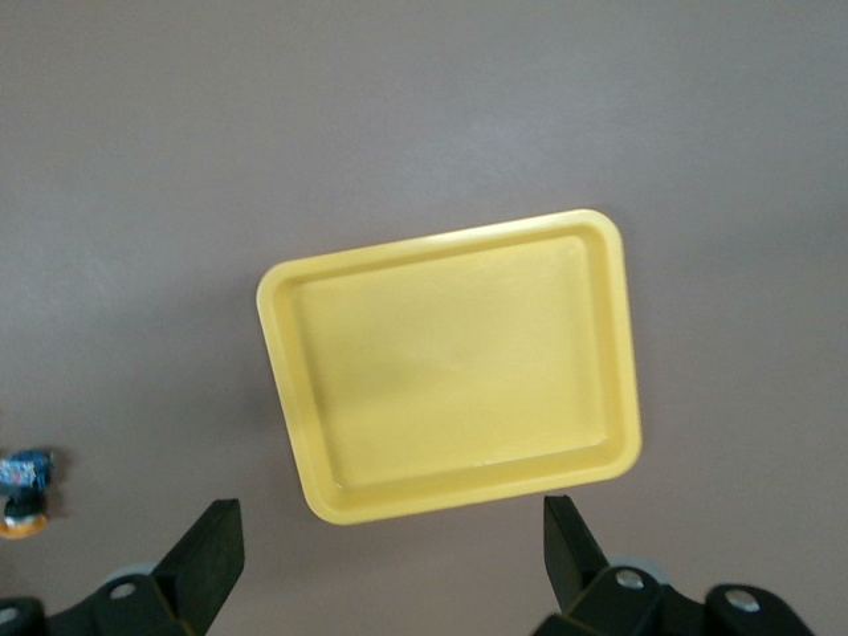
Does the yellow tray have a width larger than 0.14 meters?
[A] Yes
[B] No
[A]

